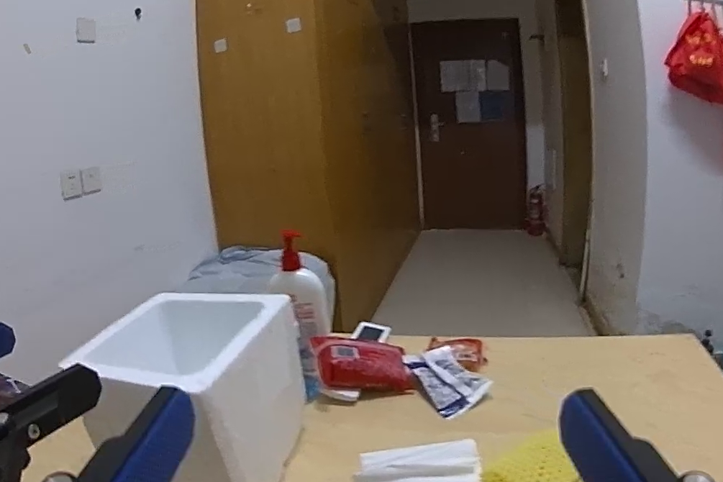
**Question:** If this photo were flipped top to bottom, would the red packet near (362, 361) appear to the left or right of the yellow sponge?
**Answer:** Left

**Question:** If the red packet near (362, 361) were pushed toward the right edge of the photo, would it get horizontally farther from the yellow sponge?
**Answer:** No

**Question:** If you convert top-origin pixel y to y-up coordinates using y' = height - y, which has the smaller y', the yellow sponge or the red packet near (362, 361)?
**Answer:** The yellow sponge

